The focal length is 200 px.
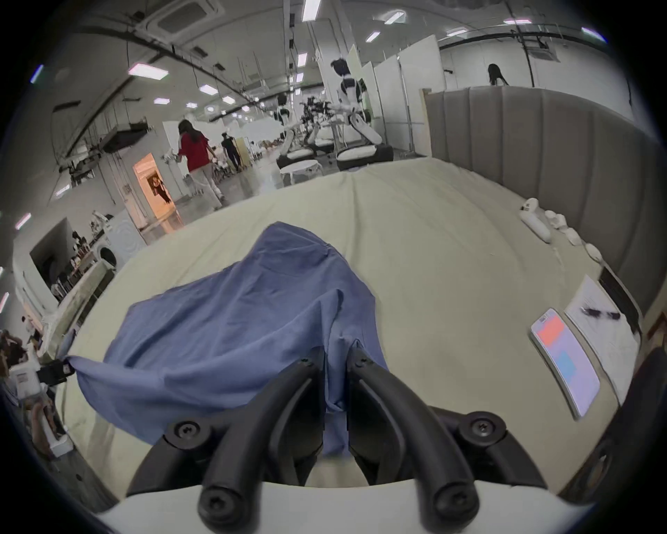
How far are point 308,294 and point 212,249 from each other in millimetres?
404

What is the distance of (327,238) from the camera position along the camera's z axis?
40.8 centimetres

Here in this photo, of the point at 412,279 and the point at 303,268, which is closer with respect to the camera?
the point at 412,279

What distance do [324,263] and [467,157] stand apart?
0.752 metres

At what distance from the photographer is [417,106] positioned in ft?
6.716

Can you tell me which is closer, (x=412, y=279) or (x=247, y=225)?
(x=412, y=279)

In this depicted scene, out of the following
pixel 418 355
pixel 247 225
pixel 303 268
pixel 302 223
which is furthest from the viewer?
pixel 247 225

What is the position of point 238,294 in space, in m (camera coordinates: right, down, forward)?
(-0.151, 0.044, 0.290)

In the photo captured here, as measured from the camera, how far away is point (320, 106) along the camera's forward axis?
1708mm

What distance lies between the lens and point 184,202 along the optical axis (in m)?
5.193

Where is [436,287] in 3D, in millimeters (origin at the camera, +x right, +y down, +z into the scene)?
(144, 28, 252)

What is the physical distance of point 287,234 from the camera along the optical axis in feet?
1.249

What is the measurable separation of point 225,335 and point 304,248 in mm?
193

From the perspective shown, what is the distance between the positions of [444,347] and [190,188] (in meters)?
7.840

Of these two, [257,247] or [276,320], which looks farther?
[257,247]

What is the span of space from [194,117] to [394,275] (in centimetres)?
862.6

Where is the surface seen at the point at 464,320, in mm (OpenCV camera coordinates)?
(161, 65, 203)

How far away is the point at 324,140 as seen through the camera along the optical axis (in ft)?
14.156

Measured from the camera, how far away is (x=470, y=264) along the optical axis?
26.6 centimetres

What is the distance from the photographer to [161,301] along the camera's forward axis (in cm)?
33.3

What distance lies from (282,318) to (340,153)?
2564mm

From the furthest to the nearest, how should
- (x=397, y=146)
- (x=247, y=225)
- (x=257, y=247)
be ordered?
(x=397, y=146), (x=247, y=225), (x=257, y=247)

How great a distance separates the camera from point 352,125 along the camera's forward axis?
2031 millimetres
